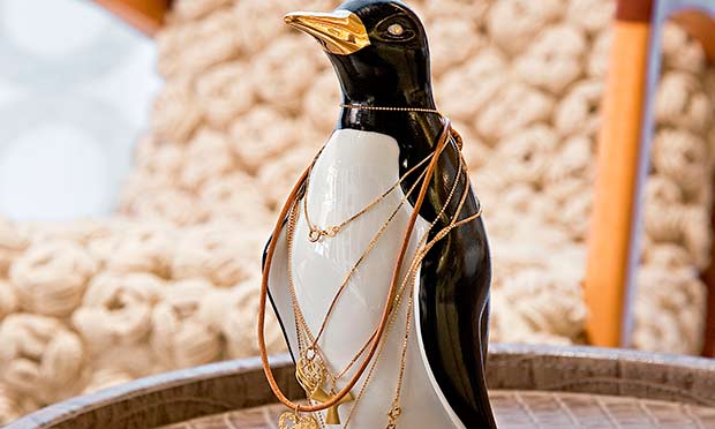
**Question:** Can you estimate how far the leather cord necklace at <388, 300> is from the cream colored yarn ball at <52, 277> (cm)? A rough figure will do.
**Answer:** 77 cm

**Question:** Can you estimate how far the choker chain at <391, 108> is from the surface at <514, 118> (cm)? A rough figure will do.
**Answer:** 130 cm

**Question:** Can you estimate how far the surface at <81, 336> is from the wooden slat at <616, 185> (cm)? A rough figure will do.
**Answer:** 59 cm

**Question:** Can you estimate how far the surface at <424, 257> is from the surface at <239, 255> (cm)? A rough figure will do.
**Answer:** 78 cm

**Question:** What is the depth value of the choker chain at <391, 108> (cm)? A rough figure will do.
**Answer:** 87 cm

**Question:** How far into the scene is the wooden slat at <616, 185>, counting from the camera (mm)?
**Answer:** 1559 mm

